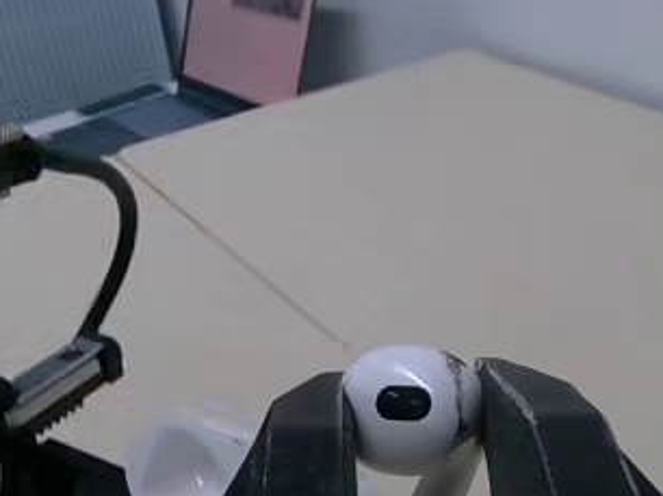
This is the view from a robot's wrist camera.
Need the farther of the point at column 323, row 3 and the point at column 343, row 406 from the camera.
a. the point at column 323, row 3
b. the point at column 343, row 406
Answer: a. the point at column 323, row 3
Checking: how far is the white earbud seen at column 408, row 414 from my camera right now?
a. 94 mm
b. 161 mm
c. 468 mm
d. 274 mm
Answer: a. 94 mm
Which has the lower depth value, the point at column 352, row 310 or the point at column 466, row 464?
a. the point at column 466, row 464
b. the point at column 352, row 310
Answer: a. the point at column 466, row 464
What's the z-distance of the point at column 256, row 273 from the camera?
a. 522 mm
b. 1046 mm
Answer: a. 522 mm
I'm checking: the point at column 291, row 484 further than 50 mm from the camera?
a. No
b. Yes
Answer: b. Yes
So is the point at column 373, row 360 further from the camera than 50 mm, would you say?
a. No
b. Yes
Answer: b. Yes
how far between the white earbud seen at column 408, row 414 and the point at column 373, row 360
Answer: 9 mm
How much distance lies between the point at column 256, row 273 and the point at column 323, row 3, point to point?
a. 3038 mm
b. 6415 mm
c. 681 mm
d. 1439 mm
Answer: c. 681 mm
